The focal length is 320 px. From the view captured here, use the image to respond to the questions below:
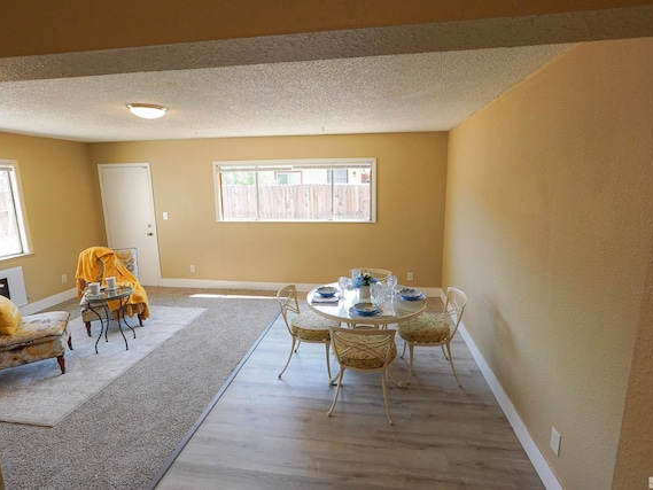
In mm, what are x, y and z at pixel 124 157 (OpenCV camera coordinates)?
(-3245, -1400, 5222)

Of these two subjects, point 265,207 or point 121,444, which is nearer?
point 121,444

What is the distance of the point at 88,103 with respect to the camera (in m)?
2.72

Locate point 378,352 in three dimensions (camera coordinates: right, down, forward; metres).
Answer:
(0.37, 0.78, 2.33)

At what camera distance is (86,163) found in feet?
17.3

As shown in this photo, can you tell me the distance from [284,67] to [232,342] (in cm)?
279

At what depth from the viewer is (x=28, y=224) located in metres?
4.39

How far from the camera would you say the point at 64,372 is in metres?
3.00

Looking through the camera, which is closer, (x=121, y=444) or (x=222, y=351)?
(x=121, y=444)

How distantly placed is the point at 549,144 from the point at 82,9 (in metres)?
2.15

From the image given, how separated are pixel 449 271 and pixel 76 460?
4.10 metres

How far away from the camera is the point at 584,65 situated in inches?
59.6

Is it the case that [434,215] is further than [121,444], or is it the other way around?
[434,215]

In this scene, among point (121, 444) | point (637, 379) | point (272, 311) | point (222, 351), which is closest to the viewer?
point (637, 379)

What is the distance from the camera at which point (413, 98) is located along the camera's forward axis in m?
2.64

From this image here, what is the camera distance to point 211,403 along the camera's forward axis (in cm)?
254

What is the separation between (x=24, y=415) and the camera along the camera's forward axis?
7.97 ft

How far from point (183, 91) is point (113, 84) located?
0.43m

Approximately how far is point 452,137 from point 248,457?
13.4 feet

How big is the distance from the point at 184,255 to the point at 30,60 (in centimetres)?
483

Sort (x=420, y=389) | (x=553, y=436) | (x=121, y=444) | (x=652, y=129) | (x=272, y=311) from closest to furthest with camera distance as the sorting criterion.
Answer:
(x=652, y=129), (x=553, y=436), (x=121, y=444), (x=420, y=389), (x=272, y=311)

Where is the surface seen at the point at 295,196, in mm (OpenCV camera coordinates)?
(-476, -741, 4991)

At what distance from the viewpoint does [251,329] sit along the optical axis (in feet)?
12.6
